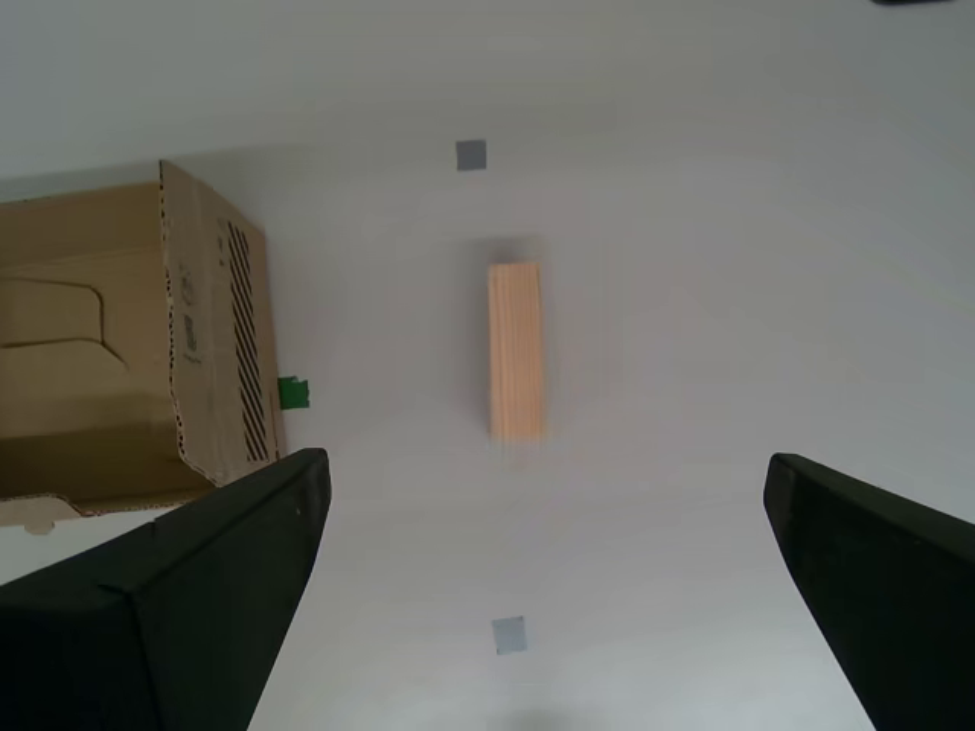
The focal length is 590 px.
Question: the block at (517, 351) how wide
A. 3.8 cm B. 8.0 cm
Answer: A. 3.8 cm

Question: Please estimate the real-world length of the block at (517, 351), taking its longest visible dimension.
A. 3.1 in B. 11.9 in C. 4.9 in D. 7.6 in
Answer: C. 4.9 in

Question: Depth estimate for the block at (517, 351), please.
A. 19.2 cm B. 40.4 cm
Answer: B. 40.4 cm

